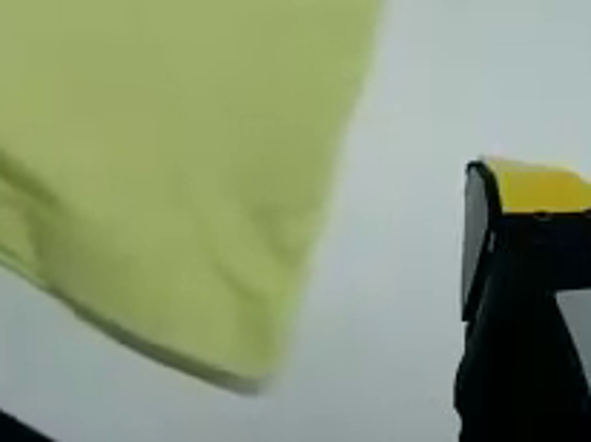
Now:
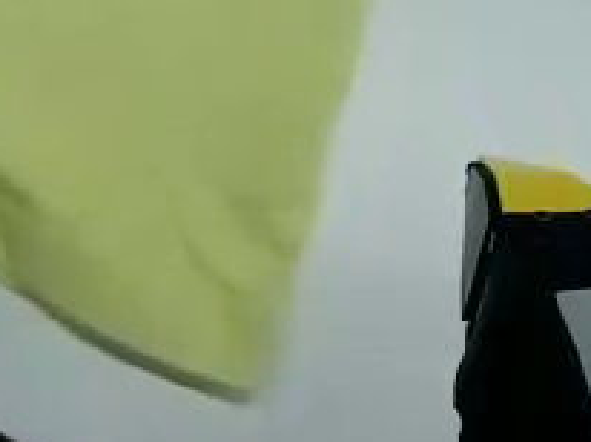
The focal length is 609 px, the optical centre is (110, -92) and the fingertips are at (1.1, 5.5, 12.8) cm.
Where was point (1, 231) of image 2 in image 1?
[31, 232]
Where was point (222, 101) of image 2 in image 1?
[241, 116]
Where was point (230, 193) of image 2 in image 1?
[250, 203]
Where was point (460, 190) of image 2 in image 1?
[460, 192]
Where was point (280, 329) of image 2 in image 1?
[290, 327]
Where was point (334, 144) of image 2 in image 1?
[342, 156]
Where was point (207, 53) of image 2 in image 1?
[228, 71]
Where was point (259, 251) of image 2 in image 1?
[273, 254]
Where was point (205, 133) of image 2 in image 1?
[224, 145]
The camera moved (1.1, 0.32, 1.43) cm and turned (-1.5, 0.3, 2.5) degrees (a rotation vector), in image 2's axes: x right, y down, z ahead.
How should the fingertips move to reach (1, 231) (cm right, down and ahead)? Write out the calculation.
In image 1: (31, 232)
Lens distortion: too large to triangulate
Depth by eye ≈ 16.5 cm
Right of the camera ≈ -3.3 cm
Down from the camera ≈ 9.8 cm
Offset = (right, down, depth) − fingertips = (-3.3, 9.8, 16.5) − (1.1, 5.5, 12.8) = (-4.4, 4.3, 3.7) cm
Would closing now pinch that exact spot? no
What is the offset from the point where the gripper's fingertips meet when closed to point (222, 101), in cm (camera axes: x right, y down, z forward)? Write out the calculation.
In image 1: (241, 116)
Lens distortion: too large to triangulate
Depth by eye ≈ 17.5 cm
Right of the camera ≈ 3.4 cm
Down from the camera ≈ 5.8 cm
Offset = (right, down, depth) − fingertips = (3.4, 5.8, 17.5) − (1.1, 5.5, 12.8) = (2.3, 0.3, 4.7) cm
Would closing now pinch that exact spot? no
